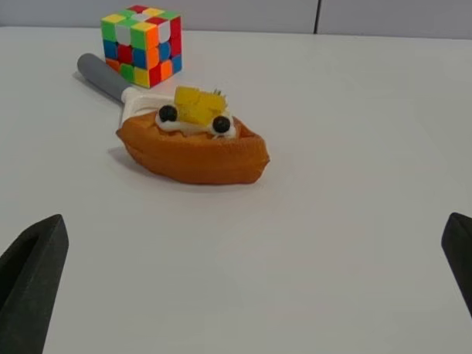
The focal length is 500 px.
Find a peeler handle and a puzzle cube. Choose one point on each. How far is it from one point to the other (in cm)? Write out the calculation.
Peeler handle: at (102, 76), depth ≈ 46.9 cm
Puzzle cube: at (140, 30), depth ≈ 45.1 cm
Offset in the image plane ≈ 5.3 cm
Depth offset = 46.9 − 45.1 = 1.8 cm
Distance = √(offset in the image plane² + depth offset²) = √(5.3² + 1.8²) = 5.6 cm
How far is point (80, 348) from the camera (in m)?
0.263
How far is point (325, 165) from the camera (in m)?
0.397
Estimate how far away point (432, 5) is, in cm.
58.2
